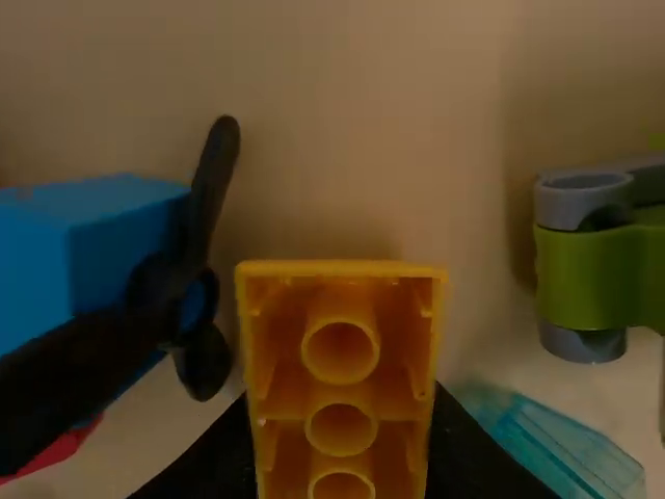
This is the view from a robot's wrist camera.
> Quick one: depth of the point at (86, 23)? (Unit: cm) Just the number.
7
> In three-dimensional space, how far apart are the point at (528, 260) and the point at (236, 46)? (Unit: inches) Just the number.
3
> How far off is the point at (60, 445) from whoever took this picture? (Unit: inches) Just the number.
3
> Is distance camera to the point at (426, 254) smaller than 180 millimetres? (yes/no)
yes
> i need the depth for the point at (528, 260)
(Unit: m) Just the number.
0.08
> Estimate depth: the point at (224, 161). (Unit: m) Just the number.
0.07
